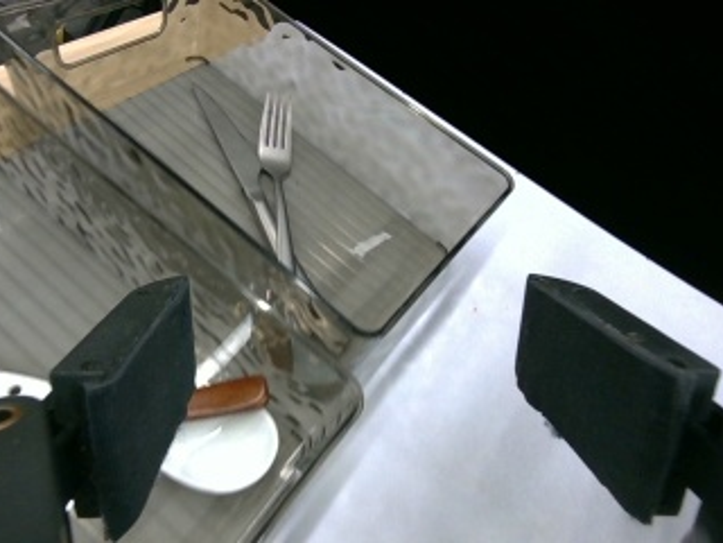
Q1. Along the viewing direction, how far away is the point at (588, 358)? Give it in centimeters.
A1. About 8.4 cm.

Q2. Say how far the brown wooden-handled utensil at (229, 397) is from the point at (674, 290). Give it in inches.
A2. I'd say 14.5 in.

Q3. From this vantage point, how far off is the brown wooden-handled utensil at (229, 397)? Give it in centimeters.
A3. 21.7 cm.

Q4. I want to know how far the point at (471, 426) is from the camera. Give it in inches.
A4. 11.2 in or so.

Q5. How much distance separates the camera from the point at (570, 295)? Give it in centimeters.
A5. The depth is 9.2 cm.

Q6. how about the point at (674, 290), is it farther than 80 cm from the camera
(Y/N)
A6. N.

